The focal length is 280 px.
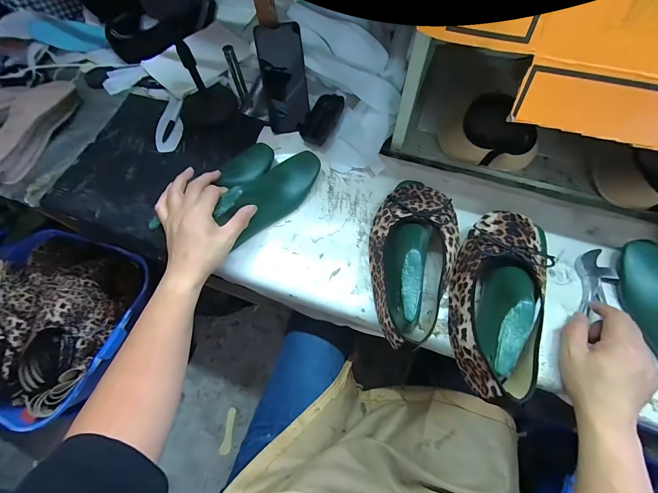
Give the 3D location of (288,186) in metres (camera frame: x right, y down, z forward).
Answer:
(-0.066, -0.097, 0.459)

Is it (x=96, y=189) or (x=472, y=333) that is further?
(x=96, y=189)

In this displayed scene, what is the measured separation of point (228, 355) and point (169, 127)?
2.870 ft

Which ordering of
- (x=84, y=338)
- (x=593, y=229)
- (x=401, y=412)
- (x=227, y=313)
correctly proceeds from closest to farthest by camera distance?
(x=593, y=229)
(x=401, y=412)
(x=84, y=338)
(x=227, y=313)

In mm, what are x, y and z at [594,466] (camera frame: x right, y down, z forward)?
(276, 229, 296)

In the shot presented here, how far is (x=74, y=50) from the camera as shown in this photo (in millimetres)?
645

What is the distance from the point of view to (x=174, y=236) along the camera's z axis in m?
0.377

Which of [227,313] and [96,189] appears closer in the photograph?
[96,189]

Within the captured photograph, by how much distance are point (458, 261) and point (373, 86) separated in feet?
1.115

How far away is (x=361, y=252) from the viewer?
45.1 centimetres

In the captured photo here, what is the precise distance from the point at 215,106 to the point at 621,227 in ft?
2.470

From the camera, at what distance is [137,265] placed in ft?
2.735

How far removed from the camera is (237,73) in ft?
1.641

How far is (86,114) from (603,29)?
2.698 feet

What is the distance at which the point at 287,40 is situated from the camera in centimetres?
47.2

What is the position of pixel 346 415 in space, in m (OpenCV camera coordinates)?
(0.032, 0.302, 0.509)

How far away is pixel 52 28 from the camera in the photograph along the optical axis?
62.8 cm

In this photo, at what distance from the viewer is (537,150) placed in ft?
1.602

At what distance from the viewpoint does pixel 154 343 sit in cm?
33.8

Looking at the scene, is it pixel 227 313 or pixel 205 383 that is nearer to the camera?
pixel 205 383

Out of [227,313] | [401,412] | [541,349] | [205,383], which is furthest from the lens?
[227,313]

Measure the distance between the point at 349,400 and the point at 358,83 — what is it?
577 millimetres

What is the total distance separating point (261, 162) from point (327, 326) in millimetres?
316
